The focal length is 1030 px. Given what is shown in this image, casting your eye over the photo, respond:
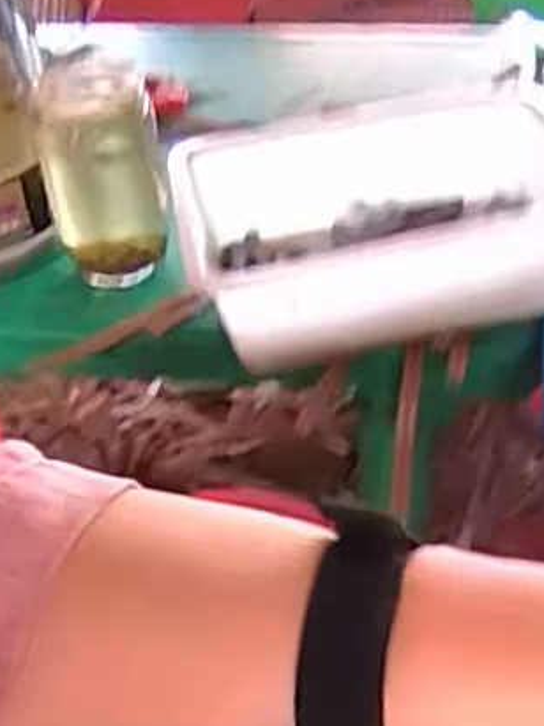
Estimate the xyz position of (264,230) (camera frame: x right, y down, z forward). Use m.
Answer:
(-0.005, -0.101, 0.789)

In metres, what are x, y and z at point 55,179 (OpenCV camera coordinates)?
(-0.144, -0.124, 0.710)

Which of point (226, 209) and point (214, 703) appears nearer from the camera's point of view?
point (214, 703)

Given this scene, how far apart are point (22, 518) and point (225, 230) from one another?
0.524 m

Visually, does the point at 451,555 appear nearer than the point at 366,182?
Yes

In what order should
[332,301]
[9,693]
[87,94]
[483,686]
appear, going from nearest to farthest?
1. [483,686]
2. [9,693]
3. [332,301]
4. [87,94]

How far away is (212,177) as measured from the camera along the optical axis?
0.756m

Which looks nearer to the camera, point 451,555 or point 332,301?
point 451,555

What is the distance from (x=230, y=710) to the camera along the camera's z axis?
0.255m

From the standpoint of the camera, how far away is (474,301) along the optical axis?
0.619 metres

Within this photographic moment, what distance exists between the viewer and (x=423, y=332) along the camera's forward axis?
0.633 meters

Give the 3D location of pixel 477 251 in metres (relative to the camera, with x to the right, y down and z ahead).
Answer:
(0.120, -0.065, 0.594)

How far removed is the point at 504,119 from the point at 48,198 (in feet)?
1.090

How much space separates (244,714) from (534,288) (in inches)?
16.85

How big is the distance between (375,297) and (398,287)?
15mm

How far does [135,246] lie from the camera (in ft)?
2.447

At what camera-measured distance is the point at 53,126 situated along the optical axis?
2.238 ft

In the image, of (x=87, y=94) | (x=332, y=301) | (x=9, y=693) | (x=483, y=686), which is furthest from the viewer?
(x=87, y=94)

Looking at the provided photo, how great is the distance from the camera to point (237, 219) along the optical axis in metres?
0.781

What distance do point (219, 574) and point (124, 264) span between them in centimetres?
50.1

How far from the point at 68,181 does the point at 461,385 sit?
0.298 metres

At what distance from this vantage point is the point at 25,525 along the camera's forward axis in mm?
278

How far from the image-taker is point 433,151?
759 millimetres
